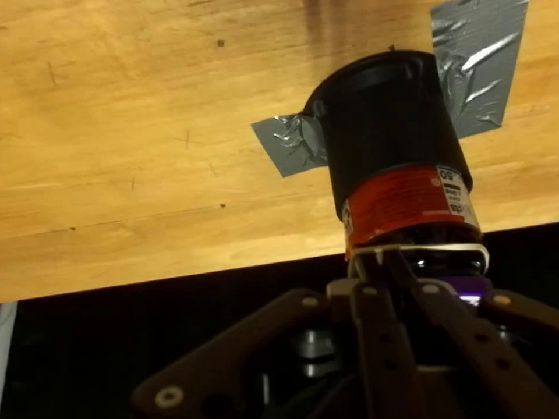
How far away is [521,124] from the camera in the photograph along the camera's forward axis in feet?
1.016

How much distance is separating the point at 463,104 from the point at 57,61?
24.5 centimetres

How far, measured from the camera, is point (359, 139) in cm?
23.9

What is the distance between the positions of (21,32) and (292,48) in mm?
133

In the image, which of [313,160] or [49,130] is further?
[313,160]

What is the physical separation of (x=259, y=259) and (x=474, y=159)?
0.832 feet

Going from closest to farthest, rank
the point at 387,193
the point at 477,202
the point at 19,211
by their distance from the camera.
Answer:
the point at 387,193 → the point at 19,211 → the point at 477,202

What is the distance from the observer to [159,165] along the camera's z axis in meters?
0.317

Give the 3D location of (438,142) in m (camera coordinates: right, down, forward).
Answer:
(0.088, -0.037, 0.233)

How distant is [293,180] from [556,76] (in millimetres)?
196

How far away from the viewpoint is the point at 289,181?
1.152ft

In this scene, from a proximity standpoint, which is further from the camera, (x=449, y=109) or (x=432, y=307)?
(x=449, y=109)

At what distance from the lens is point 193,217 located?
393 mm

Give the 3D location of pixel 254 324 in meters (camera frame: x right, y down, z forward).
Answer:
(-0.006, 0.030, 0.110)

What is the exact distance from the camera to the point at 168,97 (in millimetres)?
258

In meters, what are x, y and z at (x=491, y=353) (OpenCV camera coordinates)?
(0.046, 0.031, 0.090)

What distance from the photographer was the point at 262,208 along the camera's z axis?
386 mm

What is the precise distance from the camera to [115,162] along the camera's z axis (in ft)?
1.016

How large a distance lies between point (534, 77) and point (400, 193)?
0.137 metres

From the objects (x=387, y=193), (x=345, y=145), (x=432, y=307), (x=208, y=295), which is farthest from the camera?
(x=208, y=295)

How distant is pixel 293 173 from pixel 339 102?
3.82 inches

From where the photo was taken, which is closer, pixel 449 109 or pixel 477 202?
pixel 449 109

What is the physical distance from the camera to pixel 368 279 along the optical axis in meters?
0.137
